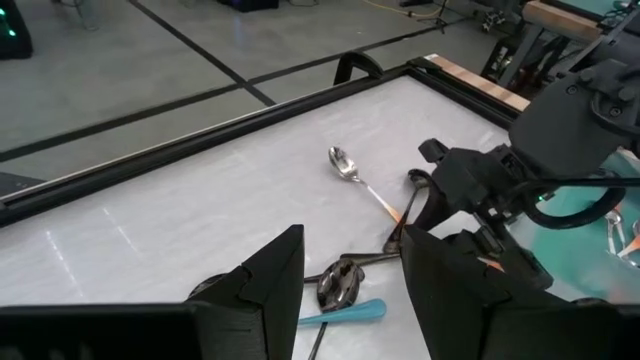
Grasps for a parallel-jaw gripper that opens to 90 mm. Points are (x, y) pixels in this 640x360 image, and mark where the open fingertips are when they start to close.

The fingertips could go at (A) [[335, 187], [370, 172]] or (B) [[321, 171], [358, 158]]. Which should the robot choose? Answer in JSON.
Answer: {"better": "B", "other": "slips"}

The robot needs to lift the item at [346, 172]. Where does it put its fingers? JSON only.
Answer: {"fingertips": [[324, 169], [357, 161]]}

